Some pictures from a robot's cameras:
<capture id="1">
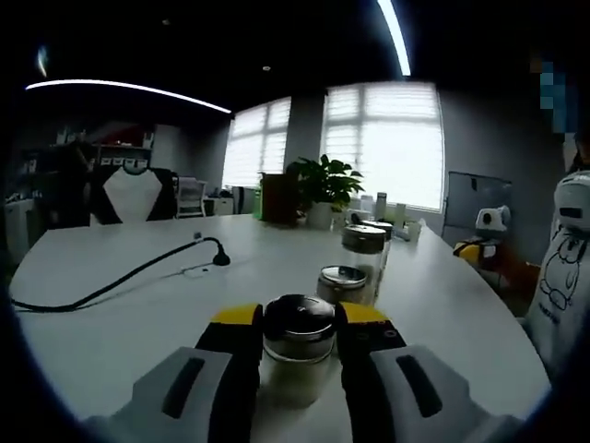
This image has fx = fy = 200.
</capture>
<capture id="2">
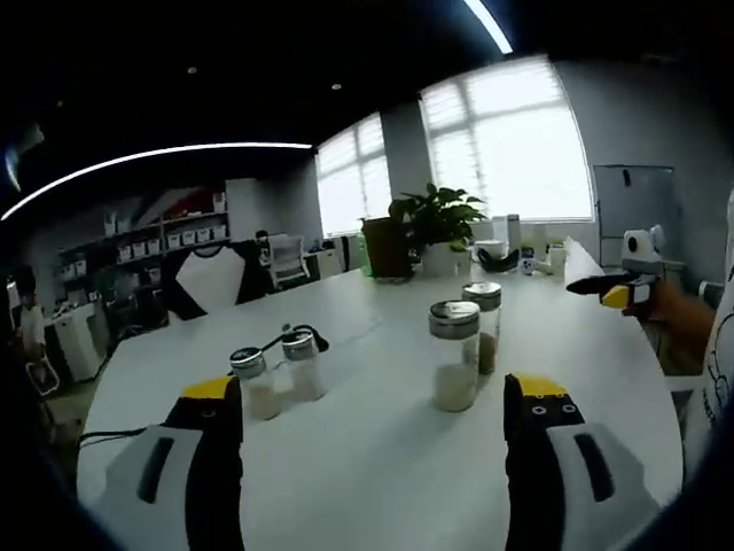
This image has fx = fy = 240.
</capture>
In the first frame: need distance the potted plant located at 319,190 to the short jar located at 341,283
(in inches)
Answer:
31.7
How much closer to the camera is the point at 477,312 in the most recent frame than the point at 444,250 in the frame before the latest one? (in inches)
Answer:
16.7
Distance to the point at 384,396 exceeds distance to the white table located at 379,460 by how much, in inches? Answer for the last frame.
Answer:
4.1
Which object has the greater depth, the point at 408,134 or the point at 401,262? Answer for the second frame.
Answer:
point at 408,134
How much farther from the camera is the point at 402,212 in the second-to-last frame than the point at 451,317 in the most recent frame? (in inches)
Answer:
33.9
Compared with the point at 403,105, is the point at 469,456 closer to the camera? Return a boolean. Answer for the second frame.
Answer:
true
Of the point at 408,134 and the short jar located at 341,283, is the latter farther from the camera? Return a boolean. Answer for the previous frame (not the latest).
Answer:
false
